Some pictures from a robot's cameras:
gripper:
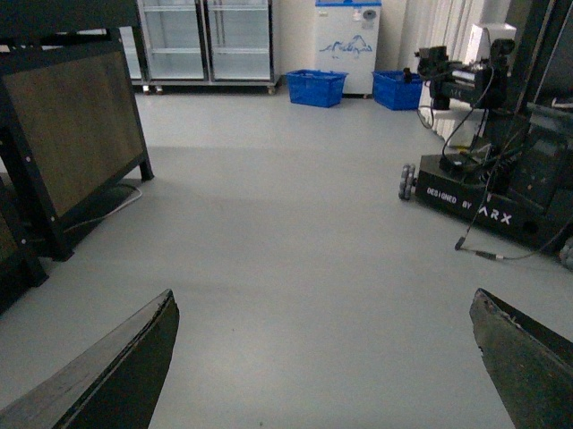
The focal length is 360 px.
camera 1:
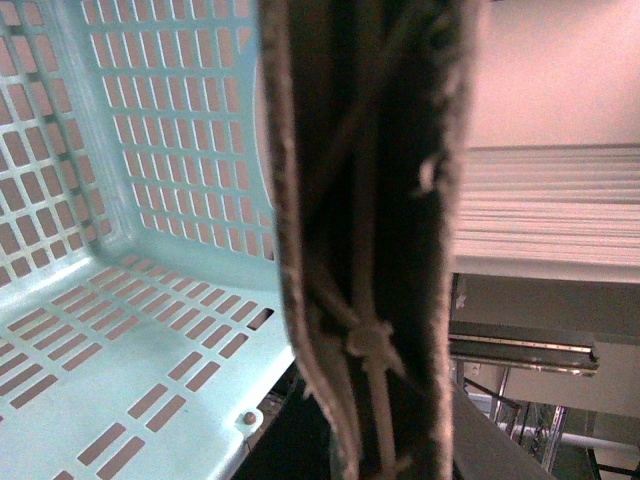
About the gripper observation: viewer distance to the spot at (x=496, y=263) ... 109.8 centimeters
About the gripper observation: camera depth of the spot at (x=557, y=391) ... 7.2 centimeters
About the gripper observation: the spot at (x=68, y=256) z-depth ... 115.9 centimeters
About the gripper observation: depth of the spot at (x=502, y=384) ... 8.5 centimeters
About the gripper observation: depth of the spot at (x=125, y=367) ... 7.2 centimeters
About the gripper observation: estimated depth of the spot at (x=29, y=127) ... 100.9 centimeters
